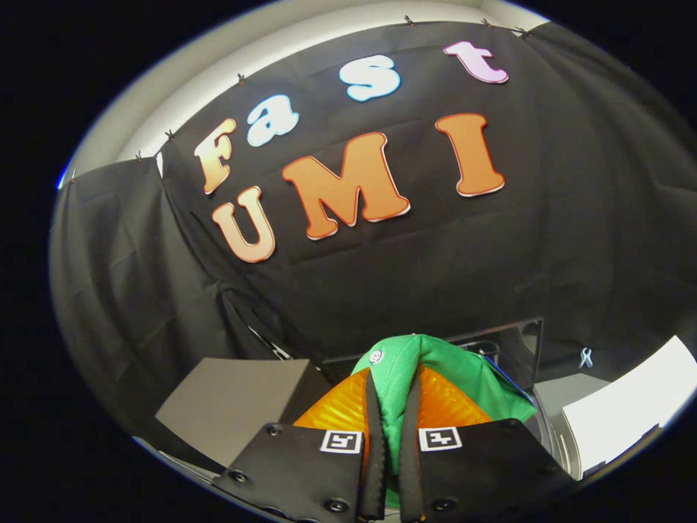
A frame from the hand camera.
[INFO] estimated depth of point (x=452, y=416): 7 cm
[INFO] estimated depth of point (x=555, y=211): 54 cm
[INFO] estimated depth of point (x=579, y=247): 53 cm
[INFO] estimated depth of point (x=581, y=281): 55 cm
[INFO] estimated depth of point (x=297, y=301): 104 cm
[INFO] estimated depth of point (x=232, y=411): 30 cm
